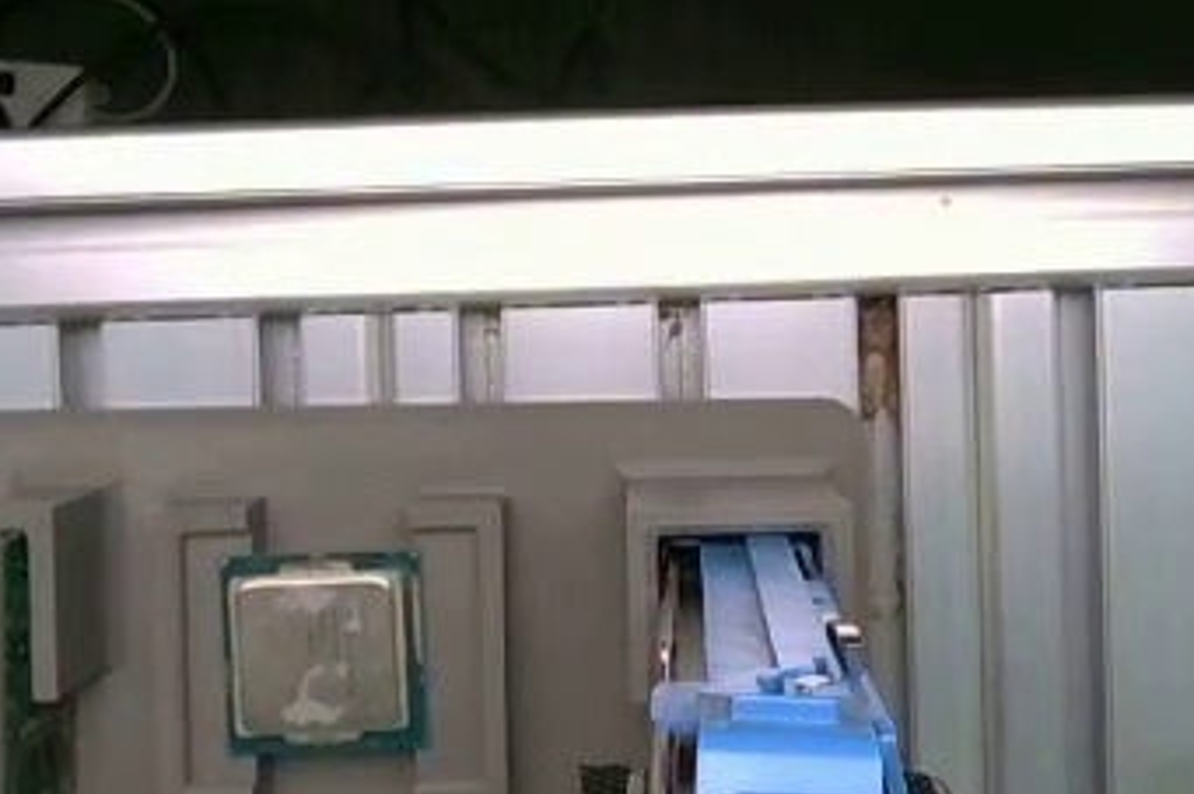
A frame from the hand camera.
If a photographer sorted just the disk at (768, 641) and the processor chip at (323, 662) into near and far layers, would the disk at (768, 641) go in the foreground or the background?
the foreground
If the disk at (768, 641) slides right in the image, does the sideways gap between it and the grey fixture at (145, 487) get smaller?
no
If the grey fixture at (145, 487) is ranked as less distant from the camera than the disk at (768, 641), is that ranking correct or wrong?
wrong
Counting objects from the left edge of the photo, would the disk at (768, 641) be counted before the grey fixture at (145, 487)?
no
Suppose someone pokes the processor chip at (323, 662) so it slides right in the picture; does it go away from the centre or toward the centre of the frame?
toward the centre
